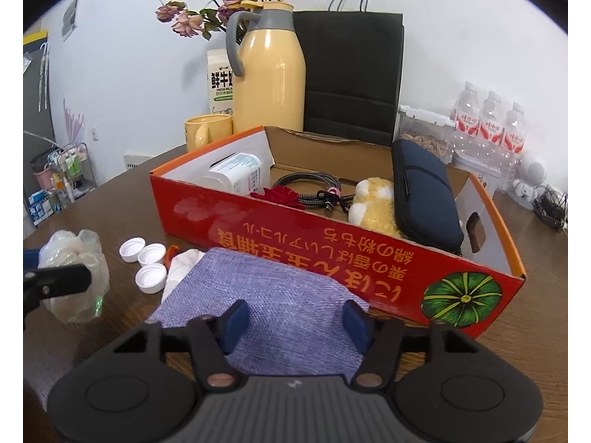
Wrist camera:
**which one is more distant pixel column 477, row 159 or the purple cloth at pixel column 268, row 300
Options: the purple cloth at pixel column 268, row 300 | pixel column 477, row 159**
pixel column 477, row 159

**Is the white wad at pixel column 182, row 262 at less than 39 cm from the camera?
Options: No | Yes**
Yes

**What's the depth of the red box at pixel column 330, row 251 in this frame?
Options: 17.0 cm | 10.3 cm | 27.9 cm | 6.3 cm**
17.0 cm

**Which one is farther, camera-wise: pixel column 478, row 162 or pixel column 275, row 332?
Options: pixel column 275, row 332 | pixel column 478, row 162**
pixel column 478, row 162

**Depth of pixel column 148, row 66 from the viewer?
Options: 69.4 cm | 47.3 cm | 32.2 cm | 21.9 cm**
69.4 cm

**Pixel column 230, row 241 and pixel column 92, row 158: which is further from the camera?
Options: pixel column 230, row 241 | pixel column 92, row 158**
pixel column 92, row 158

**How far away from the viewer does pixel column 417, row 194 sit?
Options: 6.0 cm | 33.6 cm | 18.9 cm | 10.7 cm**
18.9 cm

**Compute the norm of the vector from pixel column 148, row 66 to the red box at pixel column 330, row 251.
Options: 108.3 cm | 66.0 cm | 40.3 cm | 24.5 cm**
108.3 cm

